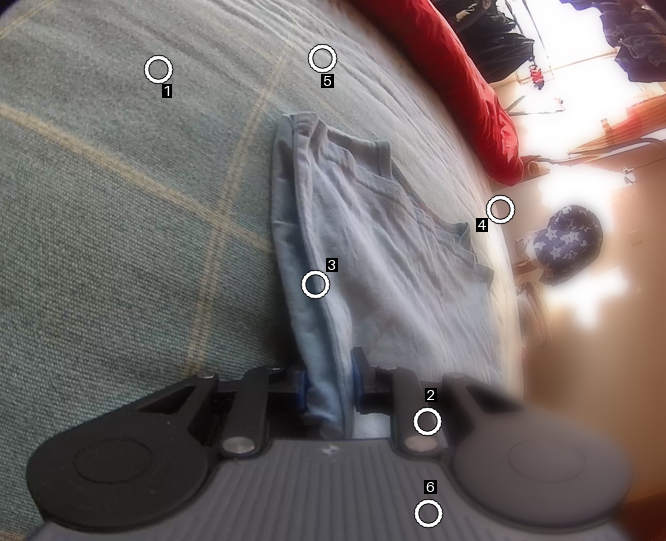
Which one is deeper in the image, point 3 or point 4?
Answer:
Point 4.
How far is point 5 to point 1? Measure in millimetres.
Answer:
Approximately 206 mm.
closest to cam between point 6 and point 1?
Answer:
Point 6.
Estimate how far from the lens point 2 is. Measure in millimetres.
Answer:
Approximately 68 mm.
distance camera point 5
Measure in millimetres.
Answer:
Approximately 259 mm.
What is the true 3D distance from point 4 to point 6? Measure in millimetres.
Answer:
Approximately 2245 mm.
